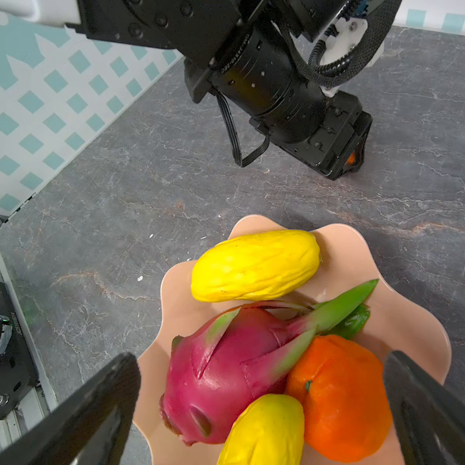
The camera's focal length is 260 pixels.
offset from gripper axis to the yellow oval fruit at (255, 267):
Left 2 mm; down 45 mm
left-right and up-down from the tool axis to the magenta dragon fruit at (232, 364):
Left 18 mm; down 78 mm
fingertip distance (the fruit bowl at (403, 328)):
157 mm
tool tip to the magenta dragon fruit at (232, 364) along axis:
60 mm
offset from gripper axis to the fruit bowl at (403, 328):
Right 112 mm; down 73 mm
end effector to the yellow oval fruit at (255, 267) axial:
120 mm
